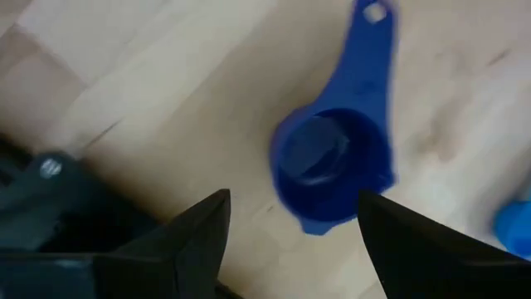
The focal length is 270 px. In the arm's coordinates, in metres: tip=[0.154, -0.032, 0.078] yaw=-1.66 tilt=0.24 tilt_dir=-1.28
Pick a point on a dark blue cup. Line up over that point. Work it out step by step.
Dark blue cup: pixel (333, 169)
Going straight down, the gripper lands at: (255, 148)
Error right in the image ~ 0.055 m
Error up in the image ~ -0.015 m
Image right, in the arm's axes = (cos(yaw), sin(yaw)) = (cos(-1.66), sin(-1.66)) = (-0.089, -0.996)
Image up, in the arm's axes = (-sin(yaw), cos(yaw)) = (0.996, -0.089)
Move = error right * image right + error up * image up = 0.055 * (-0.089, -0.996) + (-0.015) * (0.996, -0.089) = (-0.020, -0.053) m
New position = tip + move = (0.154, -0.032) + (-0.020, -0.053) = (0.134, -0.085) m
Distance to move = sqrt((-0.020)**2 + (-0.053)**2) = 0.057 m
Lined up before the move (within 0.02 m)? 0.057 >= 0.02, so no
